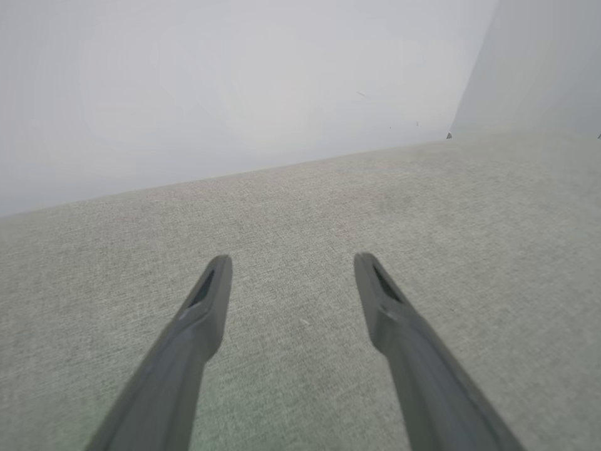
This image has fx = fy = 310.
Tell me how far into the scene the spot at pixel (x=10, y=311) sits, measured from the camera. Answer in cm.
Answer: 15.1 centimeters
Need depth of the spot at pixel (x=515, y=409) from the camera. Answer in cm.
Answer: 12.7 centimeters
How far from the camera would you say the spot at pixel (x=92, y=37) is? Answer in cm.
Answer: 28.9 centimeters
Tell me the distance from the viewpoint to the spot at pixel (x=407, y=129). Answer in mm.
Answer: 593 millimeters
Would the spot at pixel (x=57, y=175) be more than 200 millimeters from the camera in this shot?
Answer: yes
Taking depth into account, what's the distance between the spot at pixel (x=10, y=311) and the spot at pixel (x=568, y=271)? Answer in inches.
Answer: 12.7 inches
